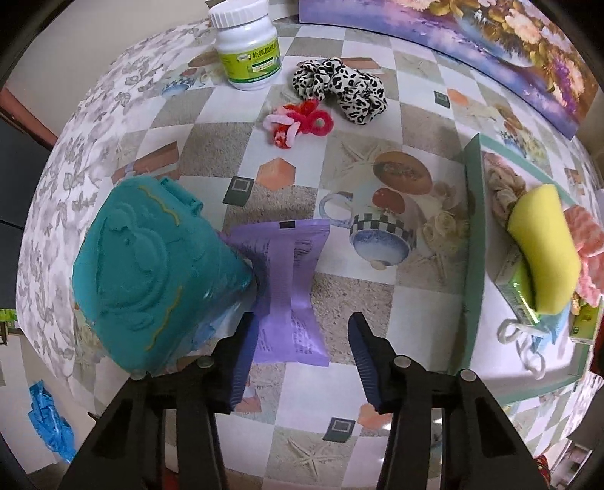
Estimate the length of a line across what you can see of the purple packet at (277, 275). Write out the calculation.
Actual size ~ 9.1 cm
Edges: (277, 362), (278, 221)
Size in pixels = sqrt((278 - 277)**2 + (362 - 221)**2) = 141 px
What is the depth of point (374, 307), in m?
0.156
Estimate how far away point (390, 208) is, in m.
0.165
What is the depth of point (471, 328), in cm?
12.6
